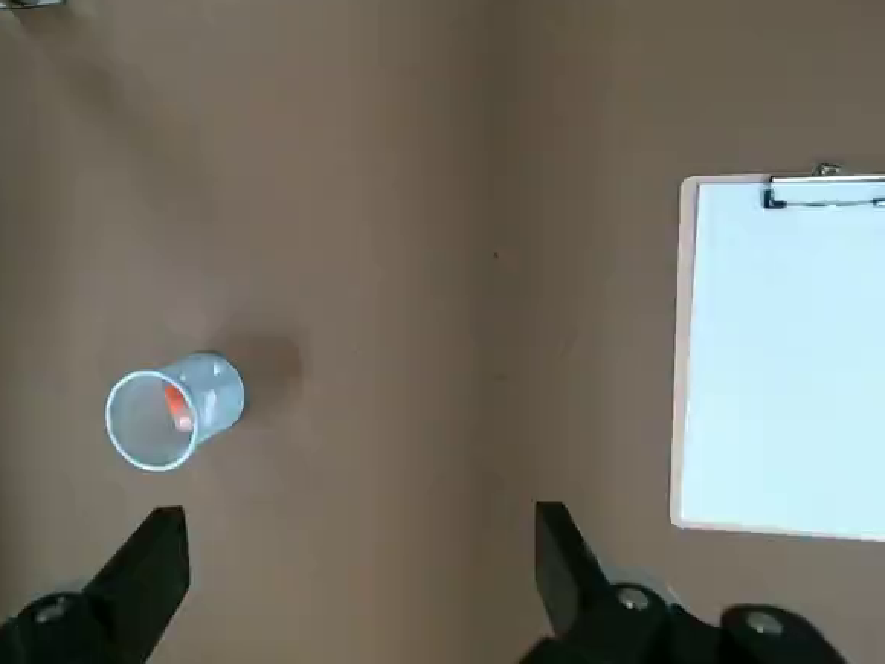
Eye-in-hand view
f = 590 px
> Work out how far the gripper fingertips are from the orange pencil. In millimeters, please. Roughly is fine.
446
